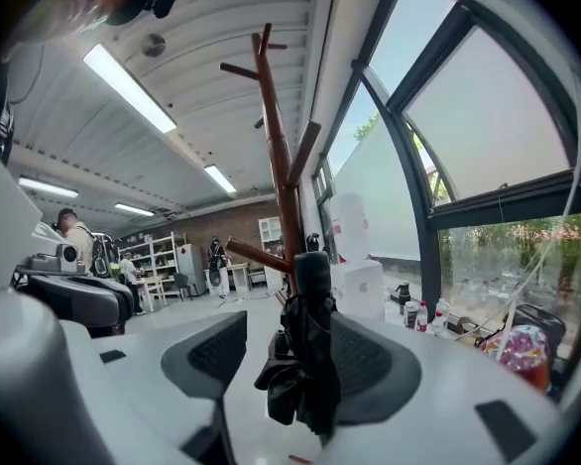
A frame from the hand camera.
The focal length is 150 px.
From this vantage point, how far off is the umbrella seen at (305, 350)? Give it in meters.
0.13 meters.

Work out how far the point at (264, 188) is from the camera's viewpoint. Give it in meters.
4.13 meters.

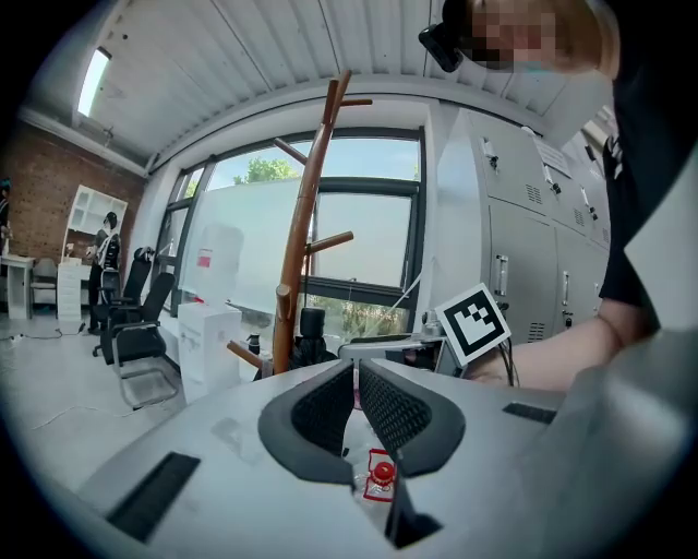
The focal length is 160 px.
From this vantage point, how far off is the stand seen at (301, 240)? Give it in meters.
0.26 meters.

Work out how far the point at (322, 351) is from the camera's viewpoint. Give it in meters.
0.25 meters.

